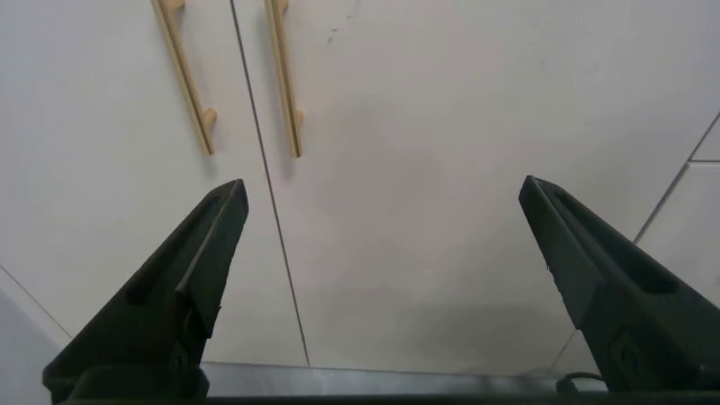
1. Tell me which of pixel (111,24) and pixel (451,197) is more distant from the lens. Format: JSON
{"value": "pixel (451,197)"}
2. Compute the depth of pixel (371,47) in camera coordinates. [metres] Format: JSON
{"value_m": 0.284}
3. Tell me the distance from the viewpoint to pixel (506,255). [metres] Format: JSON
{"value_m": 0.439}
4. How far does the camera sit from pixel (415,91) (metres)? Format: JSON
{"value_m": 0.307}
5. When you look at this picture and think about how far things are from the camera, which would you say is nearer, pixel (532,83) or pixel (298,207)? Format: JSON
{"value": "pixel (532,83)"}
